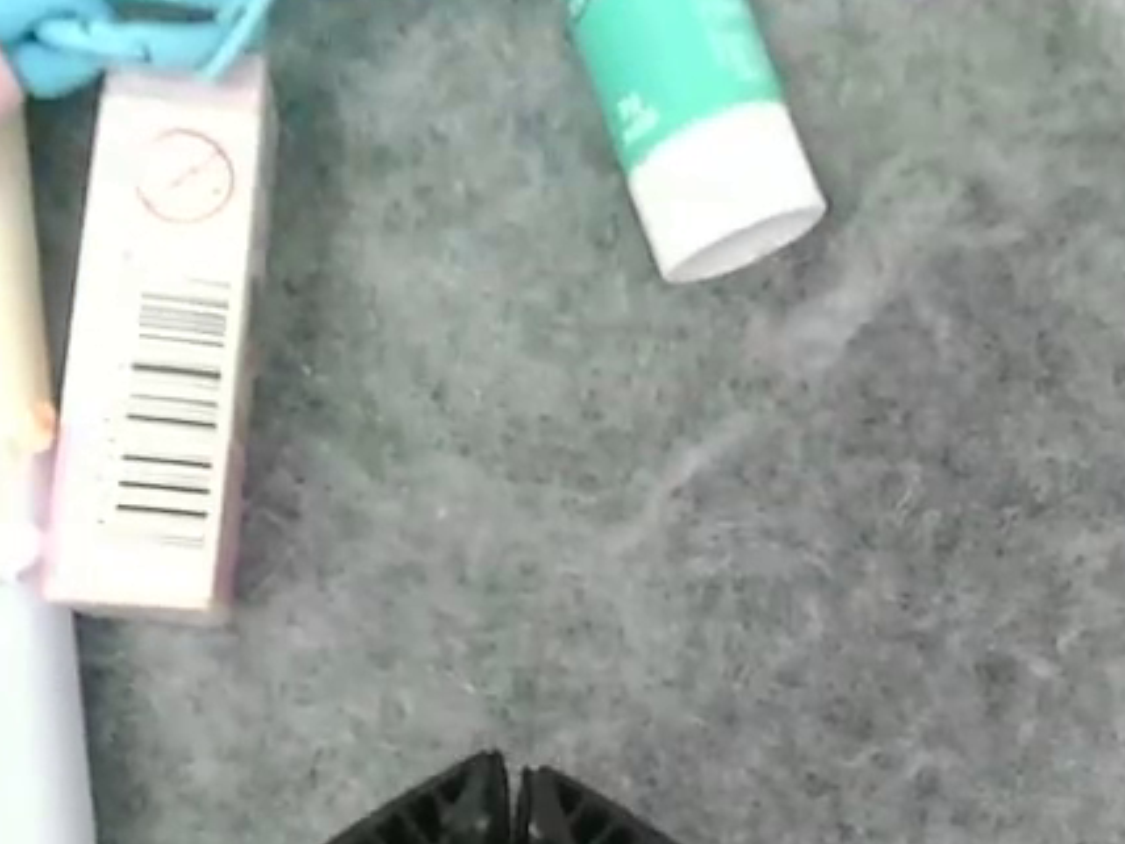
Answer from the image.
Question: Teleop here, how wide is the eraser at pixel x=161, y=372 so I can set the jaws in mm? Use a full sentence.
Answer: In reality, the eraser at pixel x=161, y=372 is 20mm wide.

Question: What's the biggest dimension of the eraser at pixel x=161, y=372 in mm? Use a full sentence.
Answer: The physical length of the eraser at pixel x=161, y=372 comes to roughly 64mm.

Question: depth of the eraser at pixel x=161, y=372
I need it in mm. Use a full sentence.
Answer: In this image, the depth of the eraser at pixel x=161, y=372 is roughly 141mm.

Question: How much distance lies between the white pen at pixel x=3, y=766 and the eraser at pixel x=161, y=372, point to point in mm? Use a full sentence.
Answer: The straight-line distance between the white pen at pixel x=3, y=766 and the eraser at pixel x=161, y=372 is 48mm.

